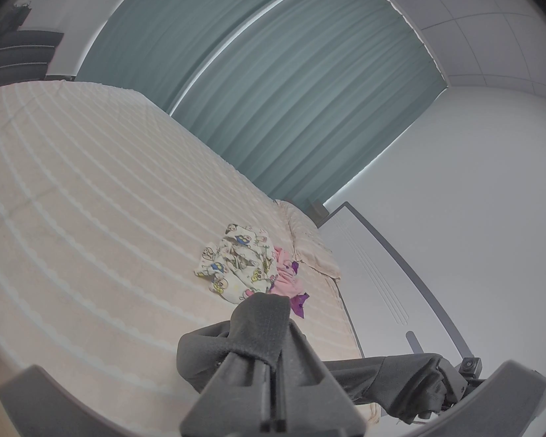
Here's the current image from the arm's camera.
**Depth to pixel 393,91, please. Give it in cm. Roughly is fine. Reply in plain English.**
I'd estimate 131 cm.

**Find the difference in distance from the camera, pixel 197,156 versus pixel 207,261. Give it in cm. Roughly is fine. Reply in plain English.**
50 cm more distance.

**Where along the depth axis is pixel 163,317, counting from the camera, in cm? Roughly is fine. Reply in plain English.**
Somewhere near 26 cm.

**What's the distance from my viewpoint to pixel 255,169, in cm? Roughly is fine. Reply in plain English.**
It's roughly 168 cm from the lens.

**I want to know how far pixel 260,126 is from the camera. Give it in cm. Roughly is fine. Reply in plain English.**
I'd say 149 cm.

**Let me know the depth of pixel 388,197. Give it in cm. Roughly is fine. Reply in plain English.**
Its depth is about 119 cm.

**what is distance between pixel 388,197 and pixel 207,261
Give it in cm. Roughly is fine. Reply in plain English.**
It's about 135 cm.

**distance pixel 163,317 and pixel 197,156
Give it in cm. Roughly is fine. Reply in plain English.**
They're about 92 cm apart.

